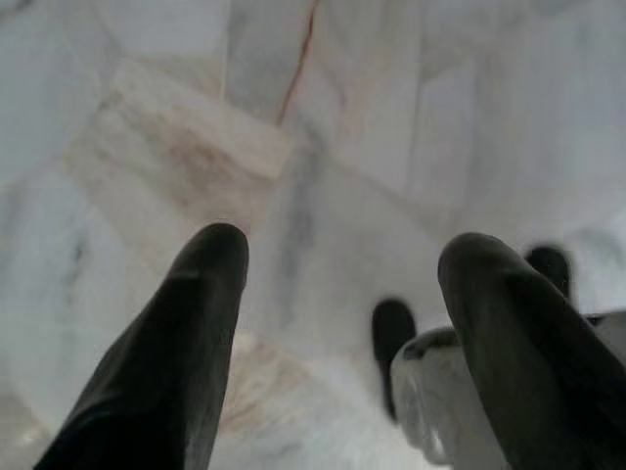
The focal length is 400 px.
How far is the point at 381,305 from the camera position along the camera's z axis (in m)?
0.636

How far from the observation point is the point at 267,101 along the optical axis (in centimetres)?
65.2

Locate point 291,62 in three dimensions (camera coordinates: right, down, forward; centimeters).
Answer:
(-4.2, -27.7, 65.1)

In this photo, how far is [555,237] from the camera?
0.628m

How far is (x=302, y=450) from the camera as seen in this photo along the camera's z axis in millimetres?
639

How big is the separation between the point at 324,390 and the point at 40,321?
0.484 meters

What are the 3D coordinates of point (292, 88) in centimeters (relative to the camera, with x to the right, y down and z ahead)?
(-4.1, -23.3, 65.0)

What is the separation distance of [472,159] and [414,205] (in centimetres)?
11.8

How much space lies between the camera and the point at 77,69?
67.4 centimetres

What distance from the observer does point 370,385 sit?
0.635 meters

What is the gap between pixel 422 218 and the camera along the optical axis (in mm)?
637

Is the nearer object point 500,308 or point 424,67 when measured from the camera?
point 500,308

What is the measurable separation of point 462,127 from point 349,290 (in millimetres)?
315

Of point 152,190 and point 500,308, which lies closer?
point 500,308

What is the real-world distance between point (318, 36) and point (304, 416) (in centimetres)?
61.4

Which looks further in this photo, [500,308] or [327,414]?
[327,414]

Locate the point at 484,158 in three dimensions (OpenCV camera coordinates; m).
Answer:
(0.265, -0.117, 0.635)

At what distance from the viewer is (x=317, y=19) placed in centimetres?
65.1

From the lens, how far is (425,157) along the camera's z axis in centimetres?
63.9

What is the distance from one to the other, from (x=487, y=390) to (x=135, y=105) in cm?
71.4

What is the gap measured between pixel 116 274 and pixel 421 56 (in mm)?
610
